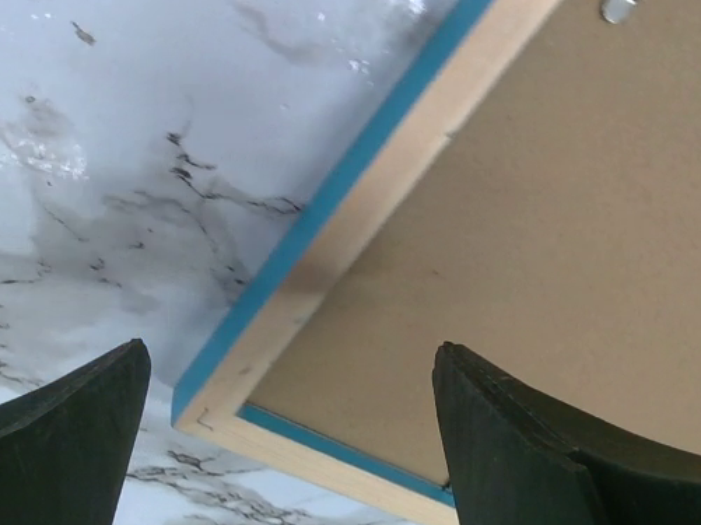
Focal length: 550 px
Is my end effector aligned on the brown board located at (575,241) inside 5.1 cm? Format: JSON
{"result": false}

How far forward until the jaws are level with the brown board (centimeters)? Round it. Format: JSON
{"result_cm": 5}

